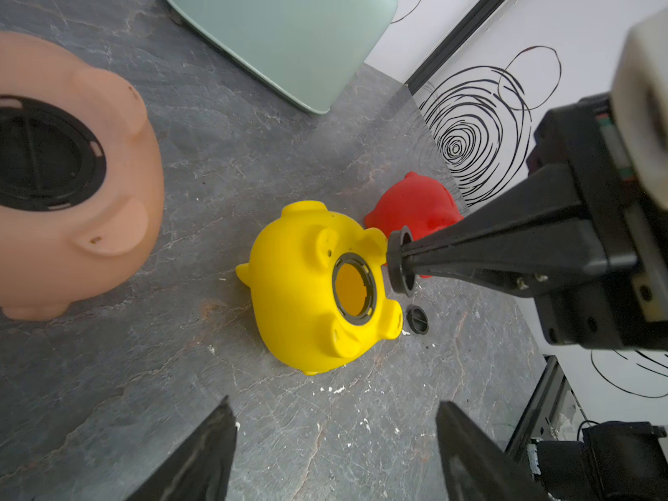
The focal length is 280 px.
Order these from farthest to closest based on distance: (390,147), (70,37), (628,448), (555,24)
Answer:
(555,24), (390,147), (628,448), (70,37)

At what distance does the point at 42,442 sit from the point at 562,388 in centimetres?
76.3

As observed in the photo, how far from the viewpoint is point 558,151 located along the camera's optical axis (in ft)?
0.41

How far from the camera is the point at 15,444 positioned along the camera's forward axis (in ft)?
0.45

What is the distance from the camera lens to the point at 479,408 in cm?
37.7

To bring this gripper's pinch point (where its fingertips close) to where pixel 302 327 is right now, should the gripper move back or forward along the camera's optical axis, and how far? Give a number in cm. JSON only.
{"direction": "forward", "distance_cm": 7.5}

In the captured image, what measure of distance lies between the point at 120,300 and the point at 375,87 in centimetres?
60.2

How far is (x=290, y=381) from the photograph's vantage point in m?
0.23

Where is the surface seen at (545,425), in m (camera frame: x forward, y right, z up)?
(0.447, 0.340, -0.263)

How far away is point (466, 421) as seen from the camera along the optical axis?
0.08 m

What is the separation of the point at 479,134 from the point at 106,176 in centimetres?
77.0

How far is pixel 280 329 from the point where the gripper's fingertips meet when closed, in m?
0.09

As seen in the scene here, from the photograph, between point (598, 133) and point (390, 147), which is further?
point (390, 147)

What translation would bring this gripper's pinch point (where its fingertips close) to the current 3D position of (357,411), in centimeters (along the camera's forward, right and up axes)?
(16.6, 2.2, -9.0)

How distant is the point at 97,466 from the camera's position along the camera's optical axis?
14.9 centimetres

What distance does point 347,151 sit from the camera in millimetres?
436

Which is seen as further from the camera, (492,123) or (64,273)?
(492,123)

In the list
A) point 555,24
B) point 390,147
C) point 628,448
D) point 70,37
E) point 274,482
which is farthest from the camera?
point 555,24

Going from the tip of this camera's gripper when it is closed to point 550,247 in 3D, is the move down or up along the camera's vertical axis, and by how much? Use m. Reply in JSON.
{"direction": "up", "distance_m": 0.052}

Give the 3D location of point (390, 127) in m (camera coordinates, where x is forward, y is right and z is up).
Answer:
(0.576, 0.116, 0.234)

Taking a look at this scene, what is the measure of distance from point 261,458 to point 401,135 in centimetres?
56.9

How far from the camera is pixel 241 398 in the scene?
0.672 feet

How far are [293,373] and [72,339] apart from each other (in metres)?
0.15

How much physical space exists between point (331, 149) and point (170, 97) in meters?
0.21

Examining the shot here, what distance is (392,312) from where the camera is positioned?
0.20m

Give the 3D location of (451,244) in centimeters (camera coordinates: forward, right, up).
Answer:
(13.6, 5.7, 0.3)

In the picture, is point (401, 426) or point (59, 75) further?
point (401, 426)
